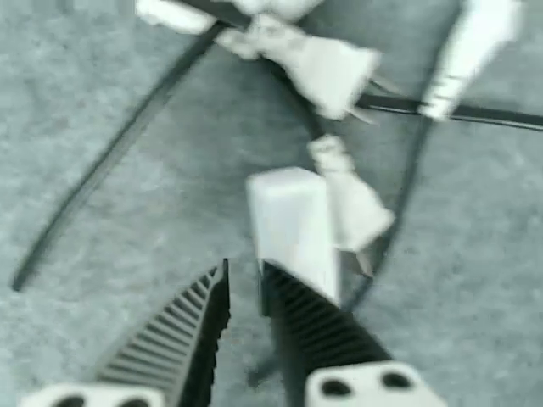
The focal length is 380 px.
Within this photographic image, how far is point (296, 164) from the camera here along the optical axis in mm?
143

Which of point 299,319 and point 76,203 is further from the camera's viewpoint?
point 76,203

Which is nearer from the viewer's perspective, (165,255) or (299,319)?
(299,319)

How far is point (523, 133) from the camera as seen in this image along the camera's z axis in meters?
0.145

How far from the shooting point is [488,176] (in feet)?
0.485

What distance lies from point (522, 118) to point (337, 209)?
77mm

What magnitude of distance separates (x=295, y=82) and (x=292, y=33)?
1.6 centimetres

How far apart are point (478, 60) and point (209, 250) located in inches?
4.66

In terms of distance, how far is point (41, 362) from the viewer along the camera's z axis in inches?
6.09

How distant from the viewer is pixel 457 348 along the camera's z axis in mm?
162

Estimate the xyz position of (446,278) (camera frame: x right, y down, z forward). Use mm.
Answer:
(72, 31, 156)

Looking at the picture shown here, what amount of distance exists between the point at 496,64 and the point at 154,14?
0.121 metres

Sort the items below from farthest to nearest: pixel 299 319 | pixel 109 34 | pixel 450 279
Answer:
pixel 450 279 > pixel 109 34 > pixel 299 319

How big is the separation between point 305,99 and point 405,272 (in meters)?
0.079

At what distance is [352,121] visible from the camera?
0.141 metres

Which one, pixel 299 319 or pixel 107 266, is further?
pixel 107 266

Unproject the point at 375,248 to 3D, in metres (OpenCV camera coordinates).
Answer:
(0.042, 0.018, 0.152)

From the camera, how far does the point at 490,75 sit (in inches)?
5.50

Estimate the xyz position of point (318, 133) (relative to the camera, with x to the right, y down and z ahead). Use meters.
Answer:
(0.018, -0.025, 0.141)

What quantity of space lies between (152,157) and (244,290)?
0.205 feet

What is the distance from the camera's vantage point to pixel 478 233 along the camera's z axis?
0.152 m

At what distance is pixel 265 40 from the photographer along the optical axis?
130mm

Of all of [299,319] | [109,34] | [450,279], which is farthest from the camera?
[450,279]
